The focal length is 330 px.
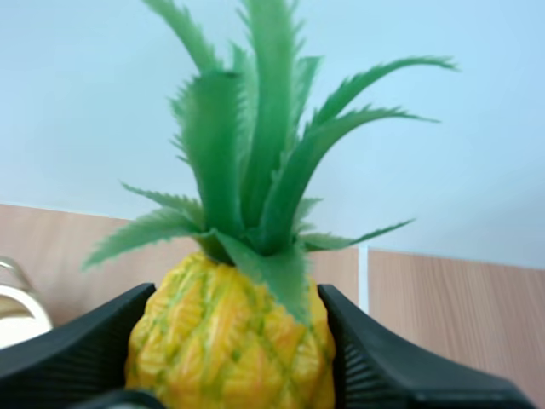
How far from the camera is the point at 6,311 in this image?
0.33 m

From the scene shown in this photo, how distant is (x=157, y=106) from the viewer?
25.2 cm

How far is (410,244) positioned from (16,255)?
0.51 m

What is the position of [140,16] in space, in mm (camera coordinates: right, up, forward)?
(-76, 108, 185)

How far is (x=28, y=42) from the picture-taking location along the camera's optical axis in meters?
0.21

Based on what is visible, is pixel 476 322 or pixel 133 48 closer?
pixel 133 48

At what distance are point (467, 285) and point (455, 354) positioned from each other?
3.57 inches

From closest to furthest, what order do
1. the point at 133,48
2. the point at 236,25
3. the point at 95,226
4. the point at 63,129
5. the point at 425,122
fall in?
the point at 236,25 → the point at 133,48 → the point at 425,122 → the point at 63,129 → the point at 95,226

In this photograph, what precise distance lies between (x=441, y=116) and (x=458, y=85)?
0.03 meters

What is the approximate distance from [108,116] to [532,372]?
1.717 feet

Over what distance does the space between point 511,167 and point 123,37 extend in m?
0.31

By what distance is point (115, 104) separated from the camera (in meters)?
0.26

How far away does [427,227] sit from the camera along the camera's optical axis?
1.277 ft

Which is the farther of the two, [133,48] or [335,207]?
[335,207]

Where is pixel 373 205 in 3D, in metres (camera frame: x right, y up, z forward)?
(0.107, 0.002, 0.357)

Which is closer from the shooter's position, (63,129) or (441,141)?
(441,141)

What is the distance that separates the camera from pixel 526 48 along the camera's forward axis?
0.18 metres

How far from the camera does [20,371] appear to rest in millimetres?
62

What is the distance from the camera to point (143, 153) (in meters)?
0.32

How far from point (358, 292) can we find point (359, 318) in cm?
34.8

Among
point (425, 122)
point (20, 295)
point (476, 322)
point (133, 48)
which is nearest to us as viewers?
point (133, 48)

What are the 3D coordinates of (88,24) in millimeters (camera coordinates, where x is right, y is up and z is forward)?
(-110, 109, 193)

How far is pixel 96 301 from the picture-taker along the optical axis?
40.3cm
